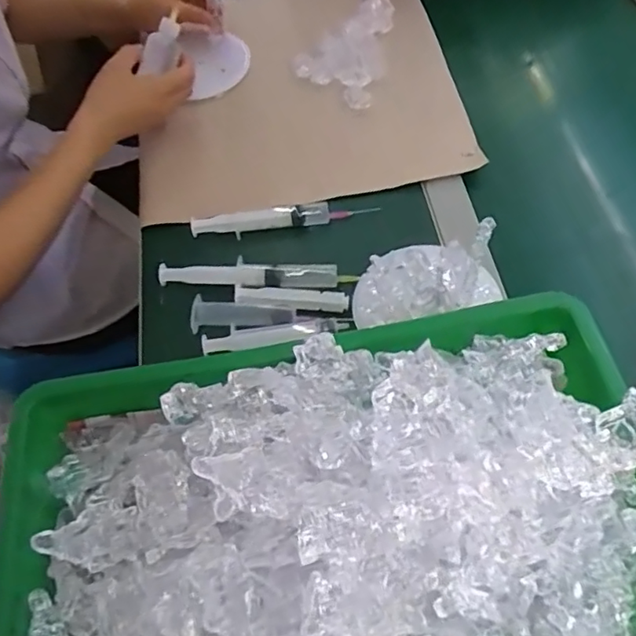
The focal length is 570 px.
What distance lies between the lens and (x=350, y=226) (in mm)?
589

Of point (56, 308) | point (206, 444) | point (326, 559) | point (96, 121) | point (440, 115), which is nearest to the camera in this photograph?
point (326, 559)

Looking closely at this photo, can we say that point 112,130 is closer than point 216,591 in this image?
No

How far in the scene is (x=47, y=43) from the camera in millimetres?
773

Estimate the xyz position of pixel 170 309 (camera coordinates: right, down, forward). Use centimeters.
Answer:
(-14.2, -0.8, 54.6)

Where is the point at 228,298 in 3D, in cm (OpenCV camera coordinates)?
(-8.5, -1.8, 53.4)

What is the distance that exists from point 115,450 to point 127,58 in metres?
0.411

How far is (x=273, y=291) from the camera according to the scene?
528 mm

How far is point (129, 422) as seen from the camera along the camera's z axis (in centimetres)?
44.2

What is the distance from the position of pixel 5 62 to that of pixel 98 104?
15.6 cm

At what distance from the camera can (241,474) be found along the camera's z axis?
339mm

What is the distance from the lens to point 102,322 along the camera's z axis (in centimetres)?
74.4

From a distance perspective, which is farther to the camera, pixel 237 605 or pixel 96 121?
pixel 96 121

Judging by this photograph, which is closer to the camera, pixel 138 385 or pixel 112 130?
pixel 138 385

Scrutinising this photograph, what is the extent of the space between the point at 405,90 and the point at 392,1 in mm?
183

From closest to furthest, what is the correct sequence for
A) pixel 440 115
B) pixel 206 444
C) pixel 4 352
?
pixel 206 444 → pixel 440 115 → pixel 4 352

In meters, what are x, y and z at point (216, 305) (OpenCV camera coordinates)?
(-0.094, -0.011, 0.522)

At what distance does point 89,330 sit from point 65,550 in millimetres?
431

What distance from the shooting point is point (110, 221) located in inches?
29.45

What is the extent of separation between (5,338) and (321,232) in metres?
0.431

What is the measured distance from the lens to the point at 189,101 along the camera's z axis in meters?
0.681

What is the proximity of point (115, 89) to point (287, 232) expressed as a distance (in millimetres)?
218

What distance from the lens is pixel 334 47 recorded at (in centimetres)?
70.8
